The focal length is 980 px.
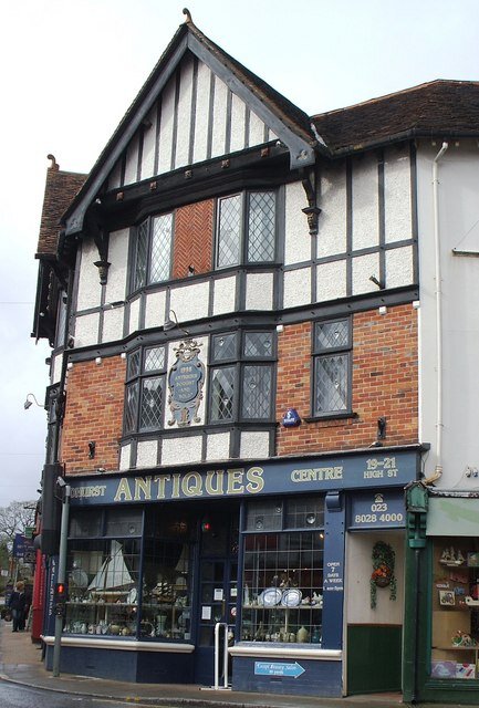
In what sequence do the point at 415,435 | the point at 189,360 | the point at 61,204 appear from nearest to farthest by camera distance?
the point at 415,435
the point at 189,360
the point at 61,204

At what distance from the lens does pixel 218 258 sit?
18.3m

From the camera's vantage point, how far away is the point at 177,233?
19031 millimetres

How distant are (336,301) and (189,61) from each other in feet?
20.5

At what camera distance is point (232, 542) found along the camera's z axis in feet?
61.0

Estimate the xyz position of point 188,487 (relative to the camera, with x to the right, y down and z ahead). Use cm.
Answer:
(-92, 241, 1770)

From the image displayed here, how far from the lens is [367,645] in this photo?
15664 mm

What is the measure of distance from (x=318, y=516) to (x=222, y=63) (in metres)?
8.56

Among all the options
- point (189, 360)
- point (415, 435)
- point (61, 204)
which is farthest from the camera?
point (61, 204)

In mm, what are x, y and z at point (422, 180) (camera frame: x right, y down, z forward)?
(3038, -2881, 16281)

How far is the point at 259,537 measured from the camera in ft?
55.7

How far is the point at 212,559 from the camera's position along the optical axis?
18.8 meters

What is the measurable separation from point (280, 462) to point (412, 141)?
585 cm

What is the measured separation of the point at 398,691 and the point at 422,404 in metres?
4.75

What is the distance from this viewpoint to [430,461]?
15.1m

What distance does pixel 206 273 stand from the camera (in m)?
18.3

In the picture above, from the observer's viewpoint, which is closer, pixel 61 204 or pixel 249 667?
pixel 249 667

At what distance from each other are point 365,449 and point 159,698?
4984 millimetres

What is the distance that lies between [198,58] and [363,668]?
11650 mm

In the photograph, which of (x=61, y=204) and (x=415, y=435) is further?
(x=61, y=204)

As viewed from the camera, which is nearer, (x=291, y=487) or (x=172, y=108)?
(x=291, y=487)

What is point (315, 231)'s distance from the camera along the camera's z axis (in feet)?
56.6

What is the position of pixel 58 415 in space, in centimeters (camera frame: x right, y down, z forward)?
(-399, 135, 2150)
